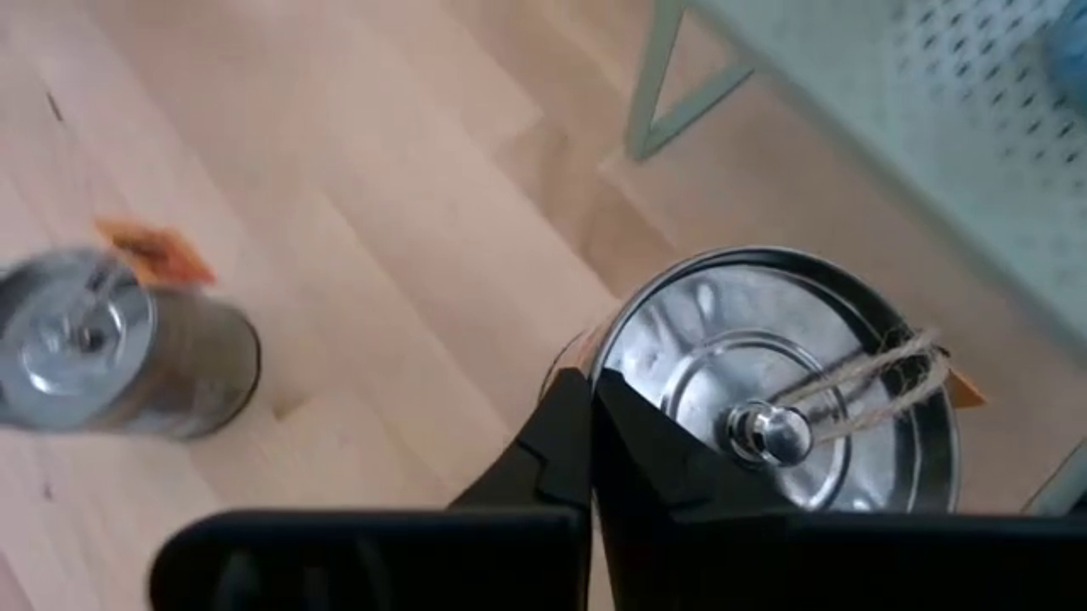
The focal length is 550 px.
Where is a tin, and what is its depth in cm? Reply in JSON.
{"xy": [160, 374], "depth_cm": 23.1}
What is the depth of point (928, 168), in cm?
20.0
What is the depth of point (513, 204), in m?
0.337
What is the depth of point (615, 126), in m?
0.354
